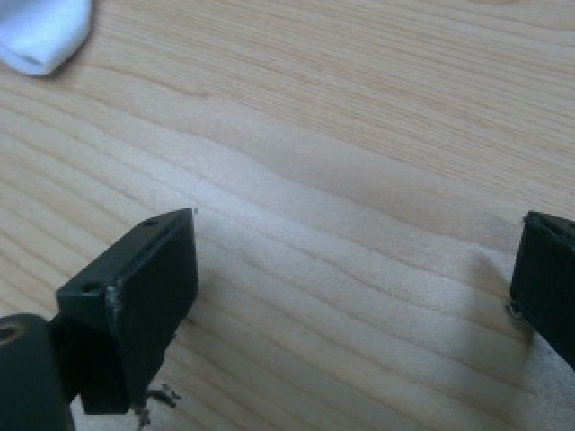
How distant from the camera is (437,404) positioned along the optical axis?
87mm

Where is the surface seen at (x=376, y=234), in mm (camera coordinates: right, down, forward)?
(25, 5, 107)

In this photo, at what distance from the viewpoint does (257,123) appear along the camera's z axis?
128 millimetres

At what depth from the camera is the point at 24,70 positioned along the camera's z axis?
0.466ft

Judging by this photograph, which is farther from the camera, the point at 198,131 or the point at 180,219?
the point at 198,131

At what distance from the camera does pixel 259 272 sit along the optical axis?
0.10 m

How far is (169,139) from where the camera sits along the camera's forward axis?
12.7 centimetres

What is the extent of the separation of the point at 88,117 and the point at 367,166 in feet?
0.30

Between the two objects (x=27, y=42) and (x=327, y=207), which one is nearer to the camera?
(x=327, y=207)

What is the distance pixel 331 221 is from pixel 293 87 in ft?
0.17

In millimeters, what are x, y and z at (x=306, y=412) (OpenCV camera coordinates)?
(4, 45, 88)

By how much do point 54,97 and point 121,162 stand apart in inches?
1.58

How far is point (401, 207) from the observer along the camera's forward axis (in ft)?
0.36

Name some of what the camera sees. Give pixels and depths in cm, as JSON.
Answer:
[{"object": "white cloth", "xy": [24, 31], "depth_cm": 13.9}]

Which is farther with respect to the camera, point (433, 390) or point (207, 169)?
point (207, 169)

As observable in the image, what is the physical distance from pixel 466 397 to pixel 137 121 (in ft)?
0.41

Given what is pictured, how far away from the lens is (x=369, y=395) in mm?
89

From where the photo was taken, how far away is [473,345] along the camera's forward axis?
0.301ft
